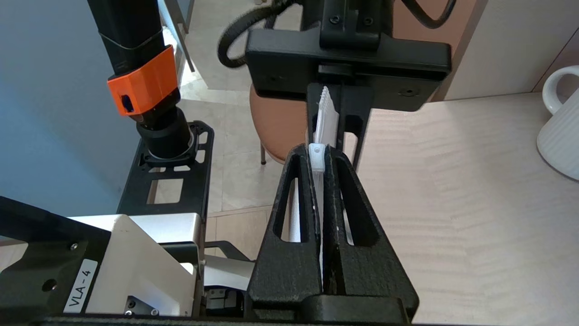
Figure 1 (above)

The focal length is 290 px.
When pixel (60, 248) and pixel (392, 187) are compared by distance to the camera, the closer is pixel (60, 248).
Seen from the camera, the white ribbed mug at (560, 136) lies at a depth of 32.0 cm.
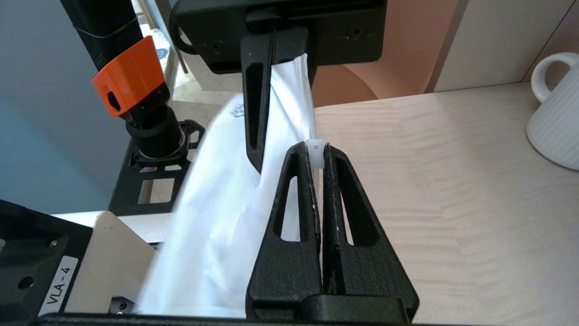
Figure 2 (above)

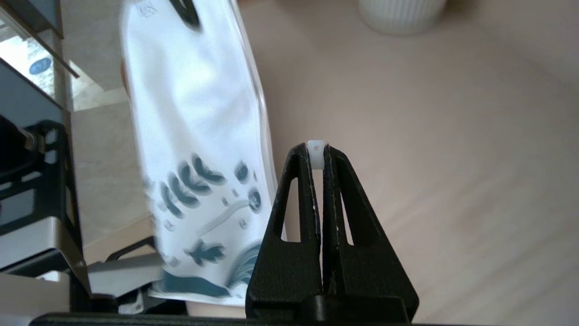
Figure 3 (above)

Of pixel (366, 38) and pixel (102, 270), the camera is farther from pixel (102, 270).
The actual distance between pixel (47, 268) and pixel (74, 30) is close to 243.4 cm.
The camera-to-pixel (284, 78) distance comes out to 30.1 cm.
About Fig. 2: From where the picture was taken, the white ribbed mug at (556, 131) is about 31.2 cm away.
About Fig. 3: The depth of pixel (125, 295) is 77.7 cm.
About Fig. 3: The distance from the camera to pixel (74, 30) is 214.8 cm.
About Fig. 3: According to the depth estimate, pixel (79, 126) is 158.7 cm from the camera.
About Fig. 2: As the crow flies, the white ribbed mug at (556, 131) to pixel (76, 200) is 125.9 cm.
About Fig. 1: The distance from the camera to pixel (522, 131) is 37.0 cm.
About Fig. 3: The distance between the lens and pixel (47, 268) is 42.2 cm.
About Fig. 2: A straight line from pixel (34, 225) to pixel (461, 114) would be 45.4 cm long.
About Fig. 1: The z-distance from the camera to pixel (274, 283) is 7.3 cm.
